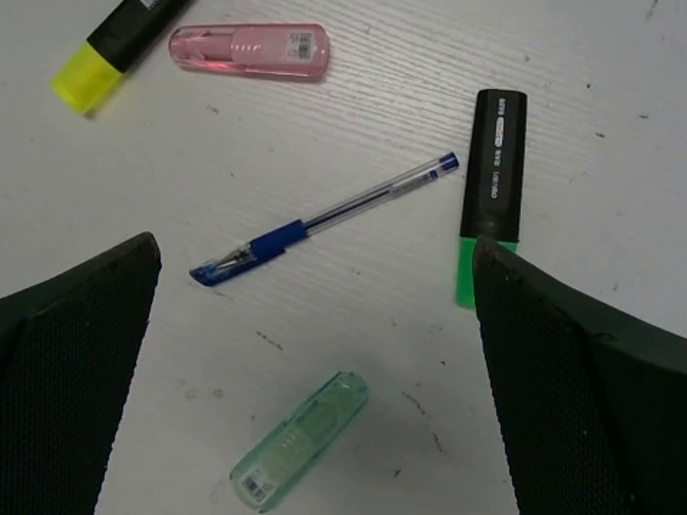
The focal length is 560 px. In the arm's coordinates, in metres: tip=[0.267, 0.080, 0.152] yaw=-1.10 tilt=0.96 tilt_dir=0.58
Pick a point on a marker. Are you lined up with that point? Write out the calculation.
Marker: at (492, 191)
Going straight down, the gripper lands at: (365, 236)
Error right in the image ≈ 0.061 m
Error up in the image ≈ 0.023 m
Image right, in the arm's axes = (cos(yaw), sin(yaw)) = (cos(-1.10), sin(-1.10)) = (0.454, -0.891)
Image up, in the arm's axes = (-sin(yaw), cos(yaw)) = (0.891, 0.454)
Move = error right * image right + error up * image up = 0.061 * (0.454, -0.891) + 0.023 * (0.891, 0.454) = (0.048, -0.044) m
New position = tip + move = (0.267, 0.080) + (0.048, -0.044) = (0.315, 0.036) m
Distance to move = sqrt(0.048^2 + (-0.044)^2) = 0.065 m
Lined up (within 0.02 m)? 0.065 >= 0.02, so no
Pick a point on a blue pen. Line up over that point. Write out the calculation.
Blue pen: at (323, 220)
Going straight down, the gripper lands at: (365, 236)
Error right in the image ≈ -0.021 m
Error up in the image ≈ 0.009 m
Image right, in the arm's axes = (cos(yaw), sin(yaw)) = (cos(-1.10), sin(-1.10)) = (0.454, -0.891)
Image up, in the arm's axes = (-sin(yaw), cos(yaw)) = (0.891, 0.454)
Move = error right * image right + error up * image up = -0.021 * (0.454, -0.891) + 0.009 * (0.891, 0.454) = (-0.002, 0.023) m
New position = tip + move = (0.267, 0.080) + (-0.002, 0.023) = (0.265, 0.103) m
Distance to move = sqrt((-0.002)^2 + 0.023^2) = 0.023 m
Lined up already (within 0.02 m)? 0.023 >= 0.02, so no
